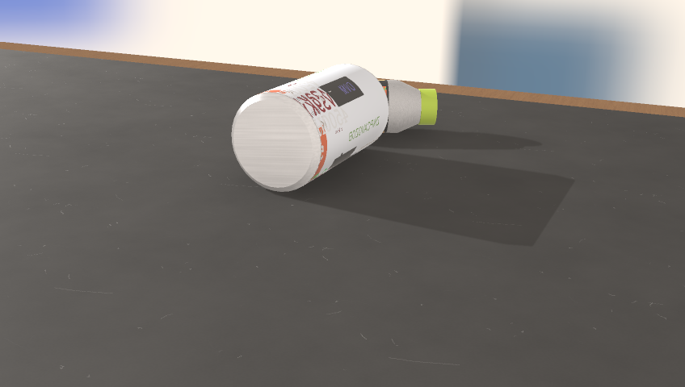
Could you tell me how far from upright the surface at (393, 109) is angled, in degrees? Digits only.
8
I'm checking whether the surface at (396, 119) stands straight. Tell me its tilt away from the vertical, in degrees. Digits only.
16
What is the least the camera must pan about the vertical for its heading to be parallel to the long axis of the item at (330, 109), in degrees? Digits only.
25
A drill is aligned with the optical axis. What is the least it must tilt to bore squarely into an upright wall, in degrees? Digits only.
20
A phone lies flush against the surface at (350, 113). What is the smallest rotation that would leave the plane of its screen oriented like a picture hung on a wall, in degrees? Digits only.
23
